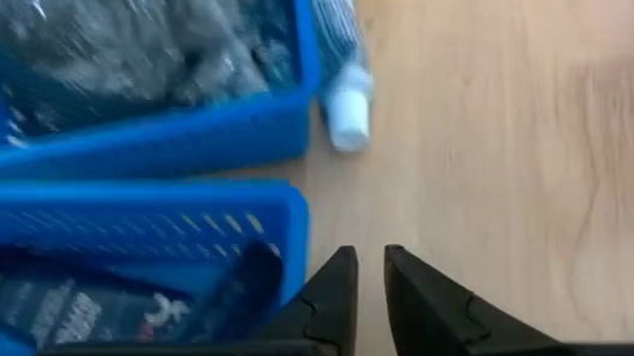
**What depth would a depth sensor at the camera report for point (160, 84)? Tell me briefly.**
Around 0.152 metres.

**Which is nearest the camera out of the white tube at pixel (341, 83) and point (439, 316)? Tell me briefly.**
Closer: point (439, 316)

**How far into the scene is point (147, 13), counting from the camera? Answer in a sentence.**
The depth is 0.155 metres.

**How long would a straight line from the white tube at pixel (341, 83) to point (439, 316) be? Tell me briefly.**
Estimated: 0.113 metres.

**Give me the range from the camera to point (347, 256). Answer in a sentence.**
It's 0.096 metres away.

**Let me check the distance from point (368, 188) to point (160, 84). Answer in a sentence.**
It's about 0.090 metres.

